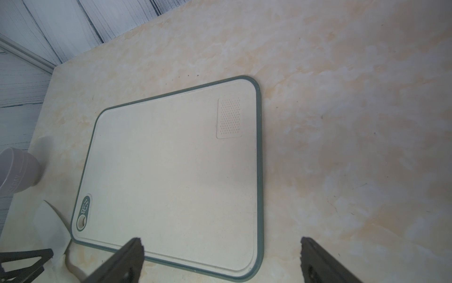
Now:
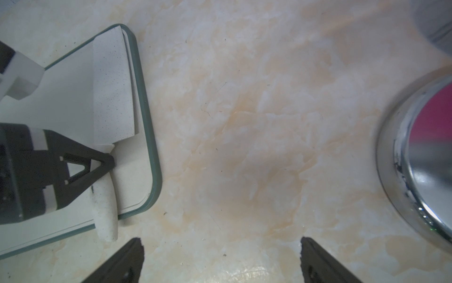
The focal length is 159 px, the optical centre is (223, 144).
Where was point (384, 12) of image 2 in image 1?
out of view
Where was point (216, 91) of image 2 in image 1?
[351, 190]
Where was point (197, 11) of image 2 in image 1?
[341, 88]
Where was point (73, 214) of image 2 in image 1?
[169, 242]
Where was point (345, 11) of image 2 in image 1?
out of view
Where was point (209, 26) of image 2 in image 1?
[354, 111]
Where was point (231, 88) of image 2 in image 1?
[371, 194]
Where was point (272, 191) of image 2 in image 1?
out of view
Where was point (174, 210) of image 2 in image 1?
out of view
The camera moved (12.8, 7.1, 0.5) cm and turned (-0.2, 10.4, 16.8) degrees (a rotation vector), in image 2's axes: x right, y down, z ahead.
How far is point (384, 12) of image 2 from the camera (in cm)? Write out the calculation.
Same point in image 1: out of view, so can't triangulate
Depth by eye ≈ 16.8 cm
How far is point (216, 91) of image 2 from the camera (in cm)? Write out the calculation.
Same point in image 1: (351, 190)
Lens distortion: small
Corrected for the turn = (351, 190) rotated by (0.2, -10.4, -16.8) degrees = (316, 154)
Shift in x = 316 − 216 = 100 px
Pixels from centre = 316 − 223 = 93 px
Depth = (focal length × move right − pixels from centre × move ahead) ÷ shift = (159 × 12.8 − 93 × 0.5) ÷ 100 = (2035.2 − 46.5) ÷ 100 = 1988.7 ÷ 100 = 19.9 cm
